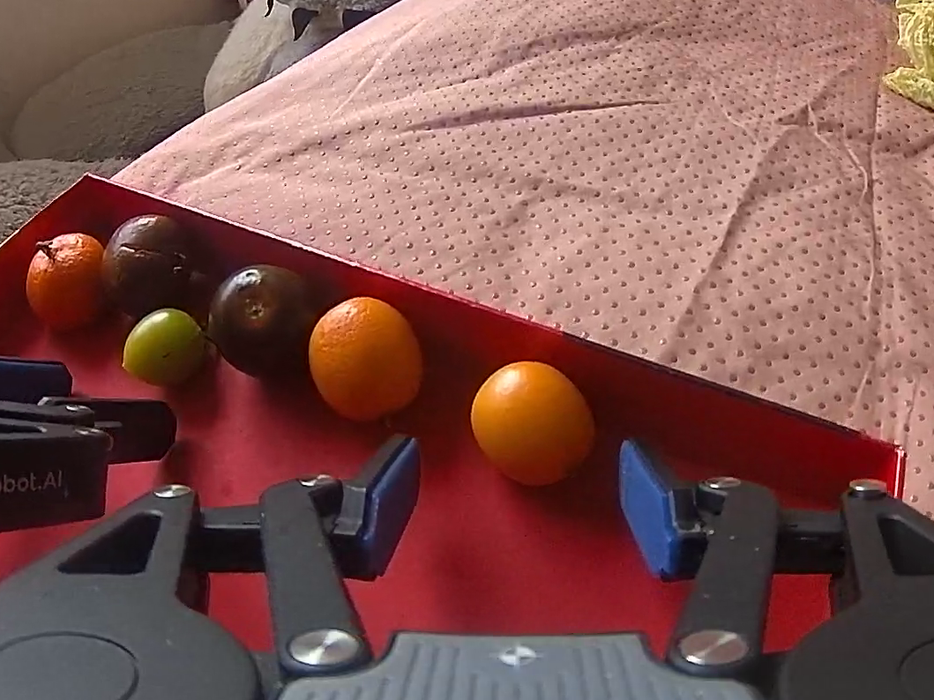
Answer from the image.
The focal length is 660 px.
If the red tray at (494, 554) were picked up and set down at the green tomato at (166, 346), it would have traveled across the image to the left.
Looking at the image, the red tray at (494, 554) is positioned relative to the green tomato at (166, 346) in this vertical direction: down.
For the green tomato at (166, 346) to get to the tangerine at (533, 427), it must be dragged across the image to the right.
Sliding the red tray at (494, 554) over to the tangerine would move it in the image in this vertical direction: up.
